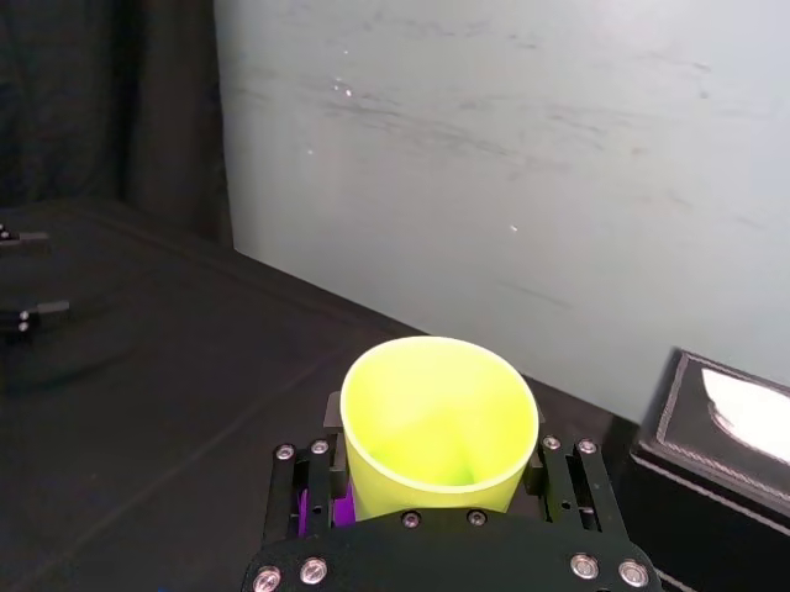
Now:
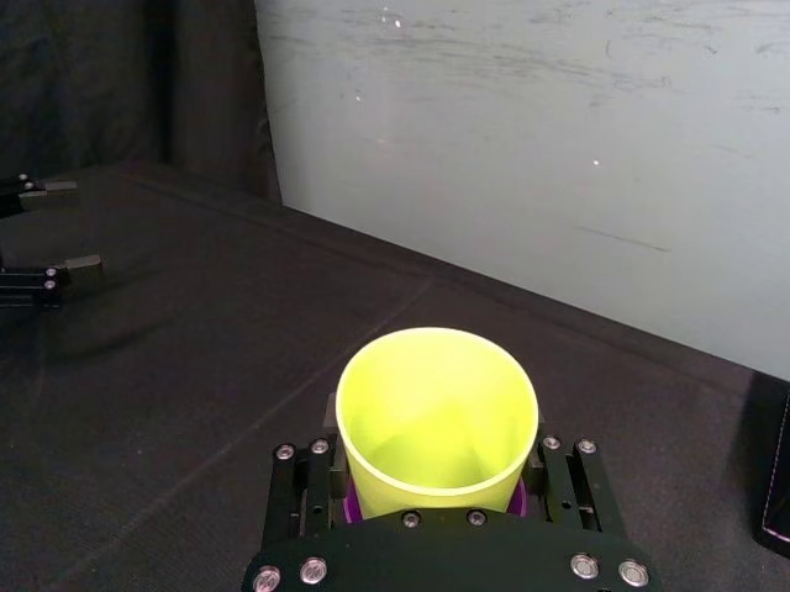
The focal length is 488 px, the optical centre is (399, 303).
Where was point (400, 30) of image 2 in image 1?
[350, 98]
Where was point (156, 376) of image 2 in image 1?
[109, 408]
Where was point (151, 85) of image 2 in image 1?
[112, 128]
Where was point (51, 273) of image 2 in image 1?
[24, 316]
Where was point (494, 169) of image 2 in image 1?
[428, 226]
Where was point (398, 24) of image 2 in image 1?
[348, 93]
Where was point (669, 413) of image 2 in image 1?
hidden
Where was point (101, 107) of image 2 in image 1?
[62, 146]
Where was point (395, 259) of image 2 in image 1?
[332, 307]
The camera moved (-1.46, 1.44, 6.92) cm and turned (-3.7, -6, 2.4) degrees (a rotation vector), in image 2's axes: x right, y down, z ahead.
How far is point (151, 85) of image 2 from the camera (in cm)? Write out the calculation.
In image 1: (112, 128)
Lens distortion: small
Corrected for the turn = (112, 128) rotated by (3.7, 6, -2.4) degrees = (164, 113)
Shift in y = 113 - 85 = 28 px
Pixels from centre = 113 - 303 = -190 px
Depth = (focal length × move down - pixels from centre × move ahead) / shift = (488 × 1.44 - (-190) × 6.92) / 28 = (702.72 - (-1314.8)) / 28 = 2017.52 / 28 = 72.1 cm
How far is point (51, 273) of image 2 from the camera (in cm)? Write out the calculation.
In image 1: (24, 316)
Lens distortion: small
Corrected for the turn = (24, 316) rotated by (3.7, 6, -2.4) degrees = (100, 298)
Shift in x = 100 - 51 = 49 px
Pixels from centre = 100 - 399 = -299 px
Depth = (focal length × move right - pixels from centre × move ahead) / shift = (488 × (-1.46) - (-299) × 6.92) / 49 = (-712.48 - (-2069.08)) / 49 = 1356.6 / 49 = 27.7 cm
